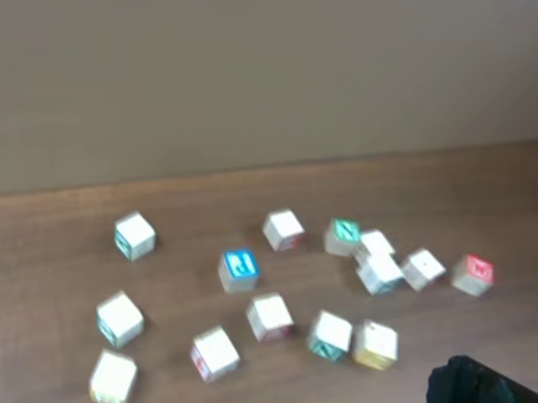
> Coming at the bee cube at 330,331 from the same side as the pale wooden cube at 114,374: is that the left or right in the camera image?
Left
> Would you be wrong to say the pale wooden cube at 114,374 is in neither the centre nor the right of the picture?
No
